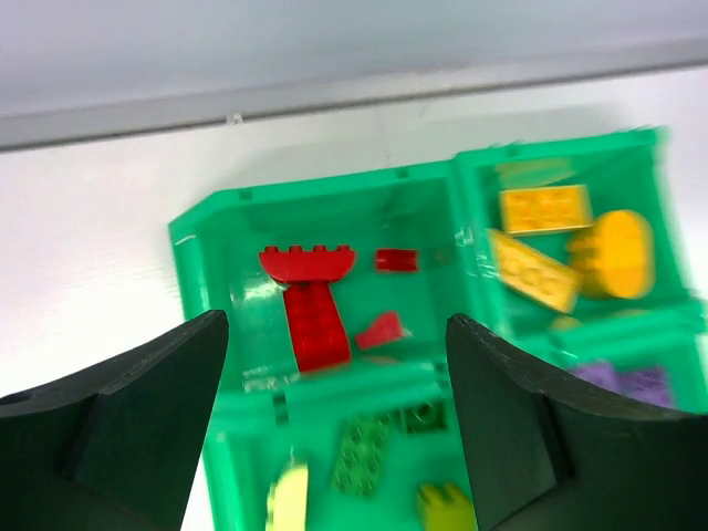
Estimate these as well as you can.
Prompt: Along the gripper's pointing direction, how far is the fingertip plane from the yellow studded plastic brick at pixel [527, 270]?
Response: roughly 0.118 metres

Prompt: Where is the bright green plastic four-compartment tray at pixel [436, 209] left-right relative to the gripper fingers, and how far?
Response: 0.060 metres to the right

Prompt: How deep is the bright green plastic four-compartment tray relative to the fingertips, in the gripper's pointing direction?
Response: roughly 0.123 metres

